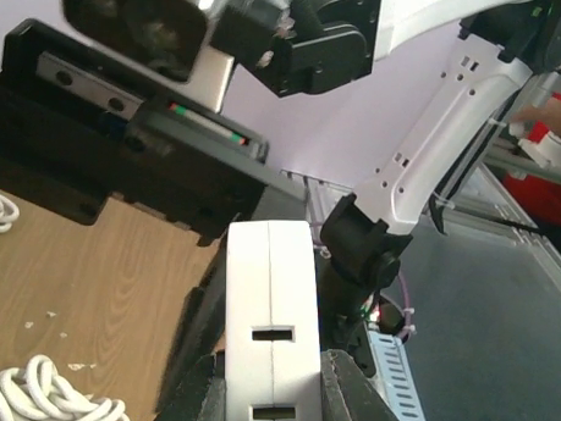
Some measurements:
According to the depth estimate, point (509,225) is 1.007 meters from the camera.
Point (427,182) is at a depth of 0.466 meters.
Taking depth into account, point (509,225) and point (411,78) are 0.444 meters apart.
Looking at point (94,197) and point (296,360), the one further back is point (94,197).
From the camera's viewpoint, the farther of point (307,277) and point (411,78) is point (411,78).
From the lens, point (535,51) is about 0.398 meters away.
